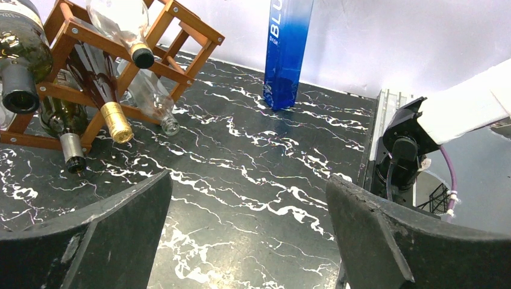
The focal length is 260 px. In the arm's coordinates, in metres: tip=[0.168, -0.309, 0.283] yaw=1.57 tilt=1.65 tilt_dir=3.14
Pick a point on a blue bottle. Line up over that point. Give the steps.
Blue bottle: at (286, 54)
Where the gripper would land: below the image
Offset right in the image ≈ 0.081 m
Offset up in the image ≈ 0.404 m
Image right, in the arm's axes = (cos(yaw), sin(yaw)) = (cos(1.57), sin(1.57)) = (0.001, 1.000)
Image up, in the arm's axes = (-sin(yaw), cos(yaw)) = (-1.000, 0.001)
Move = offset right × image right + offset up × image up = 0.081 × (0.001, 1.000) + 0.404 × (-1.000, 0.001) = (-0.404, 0.081) m
New position = tip + move = (0.168, -0.309) + (-0.404, 0.081) = (-0.236, -0.228) m
Length of the move = √((-0.404)² + 0.081²) = 0.412 m
Lined up to begin with (within 0.02 m)? 0.412 ≥ 0.02, so no
